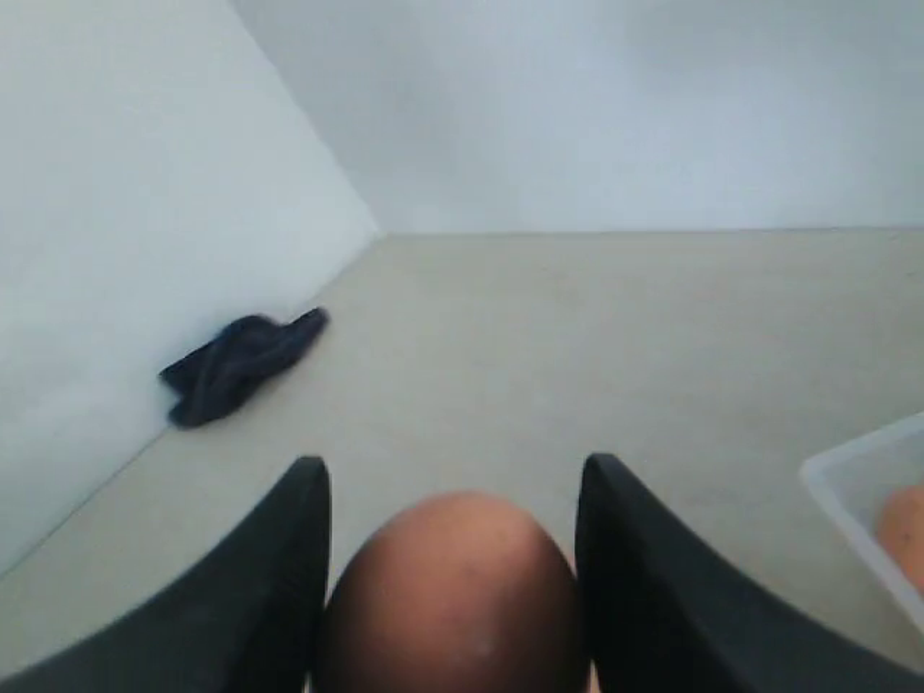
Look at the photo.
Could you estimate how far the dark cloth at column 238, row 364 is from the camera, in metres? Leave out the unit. 0.767
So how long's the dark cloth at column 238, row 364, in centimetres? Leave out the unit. 20.2
